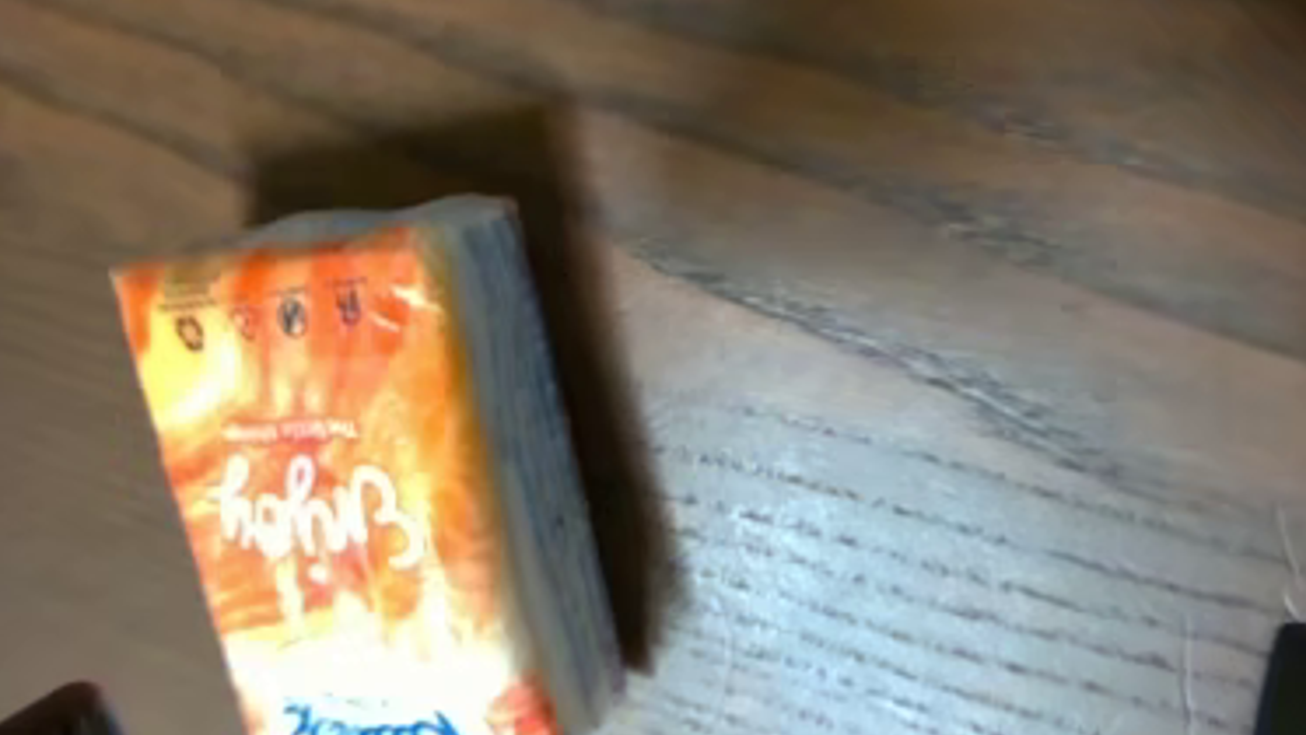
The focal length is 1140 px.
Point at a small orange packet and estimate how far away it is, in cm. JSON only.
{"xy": [337, 344], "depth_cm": 13.1}
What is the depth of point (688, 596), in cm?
15.5
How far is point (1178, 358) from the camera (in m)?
0.120
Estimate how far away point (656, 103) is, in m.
0.135
